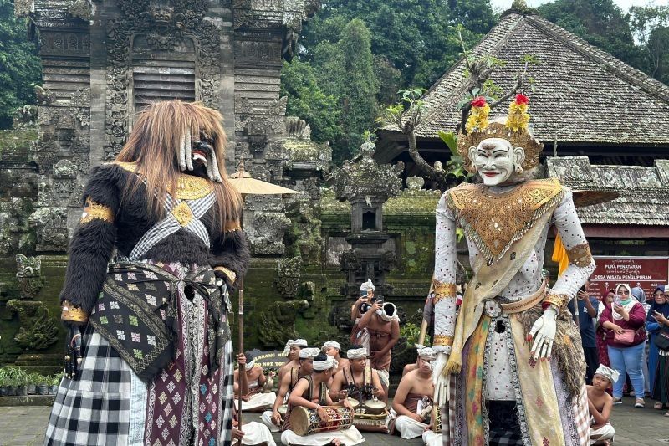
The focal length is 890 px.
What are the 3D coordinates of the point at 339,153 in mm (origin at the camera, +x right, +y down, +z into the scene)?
(177, -2666, 34188)

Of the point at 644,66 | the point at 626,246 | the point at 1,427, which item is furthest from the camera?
the point at 644,66

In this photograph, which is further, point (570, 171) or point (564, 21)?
point (564, 21)

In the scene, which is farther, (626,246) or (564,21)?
(564,21)

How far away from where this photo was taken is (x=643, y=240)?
1534 centimetres

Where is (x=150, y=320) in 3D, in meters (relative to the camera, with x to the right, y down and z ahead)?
(-0.89, 0.47, 4.30)

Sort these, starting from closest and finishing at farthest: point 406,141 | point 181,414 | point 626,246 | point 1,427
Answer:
point 181,414 → point 1,427 → point 626,246 → point 406,141

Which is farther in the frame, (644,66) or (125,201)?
(644,66)

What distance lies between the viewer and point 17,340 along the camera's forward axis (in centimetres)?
1307

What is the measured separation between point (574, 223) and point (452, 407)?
1.14 metres

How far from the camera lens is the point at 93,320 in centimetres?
426

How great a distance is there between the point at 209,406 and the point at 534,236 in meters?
1.85

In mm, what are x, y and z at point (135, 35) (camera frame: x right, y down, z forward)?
(-3958, -3733, 17734)

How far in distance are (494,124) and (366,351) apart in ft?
19.4

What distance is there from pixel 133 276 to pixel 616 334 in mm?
8364

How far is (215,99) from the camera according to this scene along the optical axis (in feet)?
58.2

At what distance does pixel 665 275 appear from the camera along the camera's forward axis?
1388 cm

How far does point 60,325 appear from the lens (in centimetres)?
1336

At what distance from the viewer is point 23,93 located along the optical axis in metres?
31.8

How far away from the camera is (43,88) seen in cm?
1745

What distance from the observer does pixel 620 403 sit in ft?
37.1

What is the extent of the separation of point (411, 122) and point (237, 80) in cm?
615

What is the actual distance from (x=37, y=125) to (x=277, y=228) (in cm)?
577
